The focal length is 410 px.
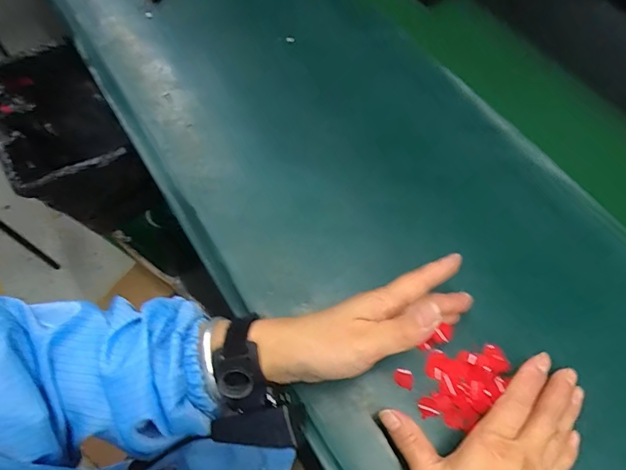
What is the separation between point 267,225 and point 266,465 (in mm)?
264

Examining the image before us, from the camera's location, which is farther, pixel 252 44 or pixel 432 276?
pixel 252 44

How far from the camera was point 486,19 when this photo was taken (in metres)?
0.586

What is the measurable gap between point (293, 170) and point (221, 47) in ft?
0.700

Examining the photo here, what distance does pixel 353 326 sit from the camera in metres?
0.281

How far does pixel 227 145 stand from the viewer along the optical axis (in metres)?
0.474

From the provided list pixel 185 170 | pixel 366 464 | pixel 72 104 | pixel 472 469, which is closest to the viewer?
pixel 472 469

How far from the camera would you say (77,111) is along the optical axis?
1024 mm

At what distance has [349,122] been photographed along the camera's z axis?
48.5 centimetres

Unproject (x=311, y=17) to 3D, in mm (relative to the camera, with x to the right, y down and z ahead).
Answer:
(-2, -287, 542)

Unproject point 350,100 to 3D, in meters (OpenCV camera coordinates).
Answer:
(0.046, -0.163, 0.500)

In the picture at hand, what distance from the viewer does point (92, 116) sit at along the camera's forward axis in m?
1.057

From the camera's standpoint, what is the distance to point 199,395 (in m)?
0.303

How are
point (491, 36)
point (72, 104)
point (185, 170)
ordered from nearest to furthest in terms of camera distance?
point (185, 170) < point (491, 36) < point (72, 104)

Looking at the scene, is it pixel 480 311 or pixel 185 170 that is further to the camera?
pixel 185 170

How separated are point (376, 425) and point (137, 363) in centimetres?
19.6

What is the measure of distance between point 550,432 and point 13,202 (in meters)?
1.640

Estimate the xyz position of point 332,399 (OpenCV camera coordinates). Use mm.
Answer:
(16, 138, 345)

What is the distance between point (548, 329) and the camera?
1.221 ft

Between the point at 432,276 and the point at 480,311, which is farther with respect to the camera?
the point at 480,311

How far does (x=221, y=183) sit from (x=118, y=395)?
24.5cm

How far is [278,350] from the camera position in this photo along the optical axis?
11.57 inches

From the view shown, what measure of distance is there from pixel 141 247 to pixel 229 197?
0.630 metres
